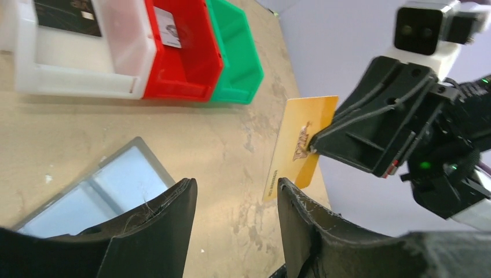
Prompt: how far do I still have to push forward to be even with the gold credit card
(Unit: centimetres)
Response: The gold credit card: 5.1 centimeters.

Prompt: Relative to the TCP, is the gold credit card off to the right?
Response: yep

